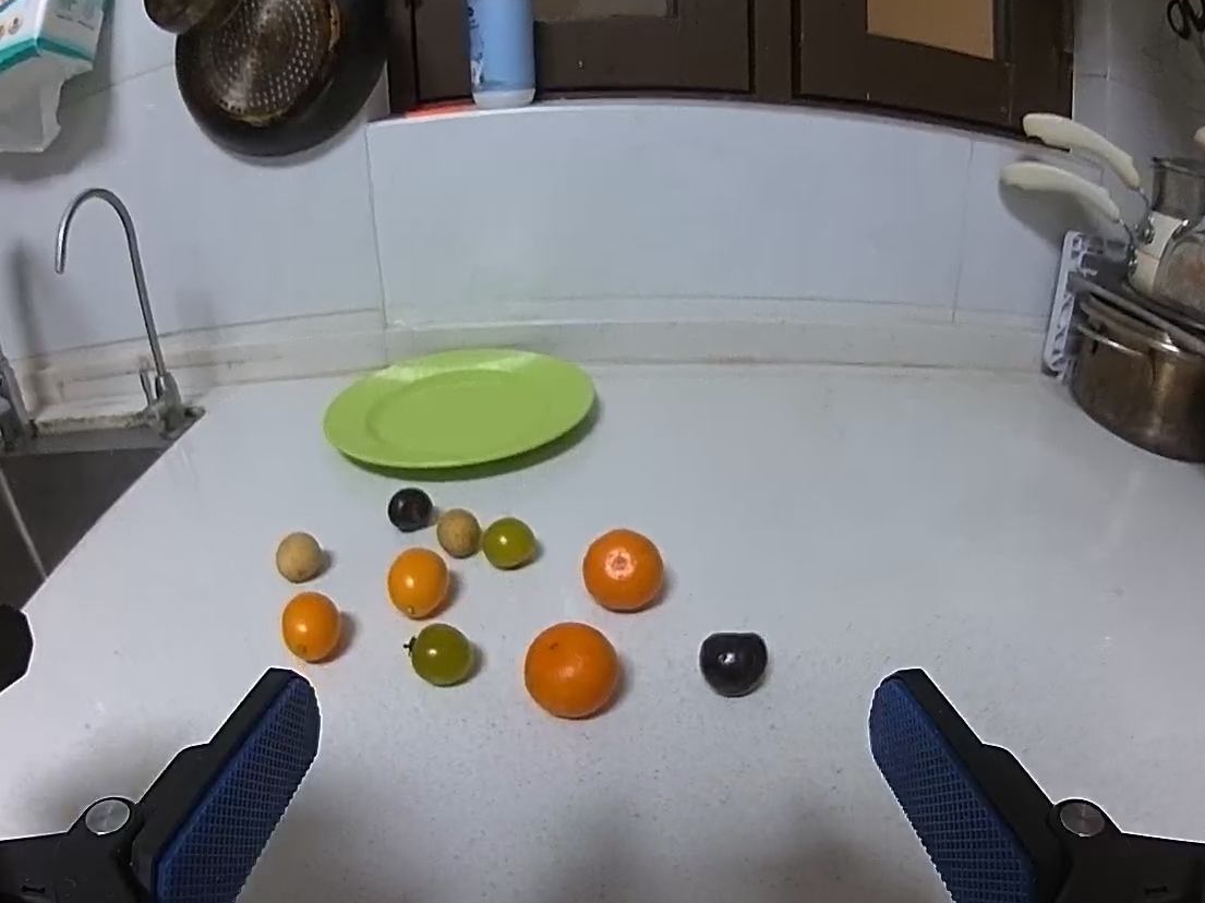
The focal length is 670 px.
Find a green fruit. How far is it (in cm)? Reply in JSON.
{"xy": [442, 655], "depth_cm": 28.6}
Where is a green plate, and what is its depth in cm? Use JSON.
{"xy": [472, 405], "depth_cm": 54.9}
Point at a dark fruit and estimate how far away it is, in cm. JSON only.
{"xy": [733, 660], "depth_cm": 27.7}
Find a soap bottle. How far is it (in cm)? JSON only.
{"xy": [503, 21], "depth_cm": 49.1}
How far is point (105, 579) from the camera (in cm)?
35.5
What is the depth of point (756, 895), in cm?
20.0
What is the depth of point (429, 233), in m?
0.587
